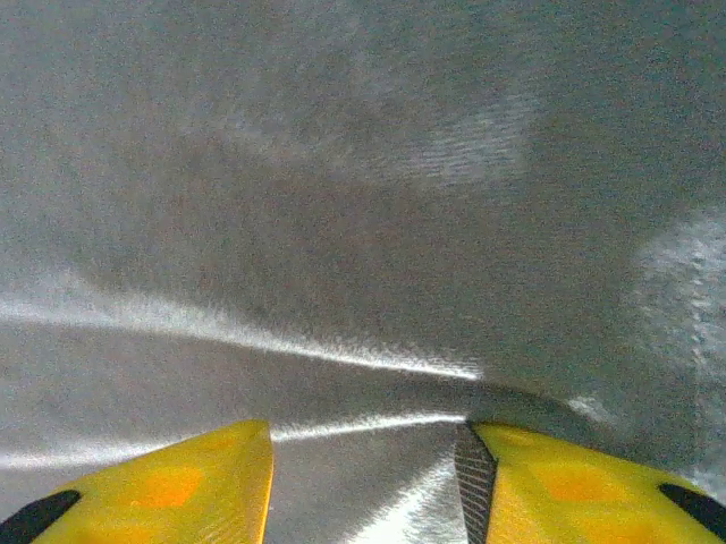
Q1. How far from the camera would you say the spot at (203,458) is (cm)? Leave out the unit.
A1. 7.3

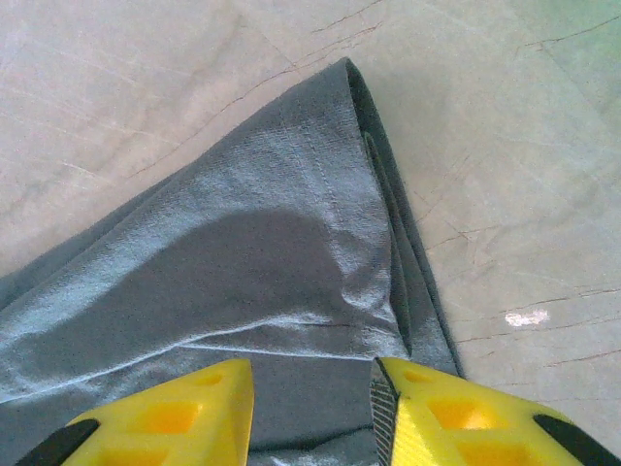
Q2. How far from the camera would you say the spot at (16,250) is (cm)? Leave out the unit.
A2. 18.7

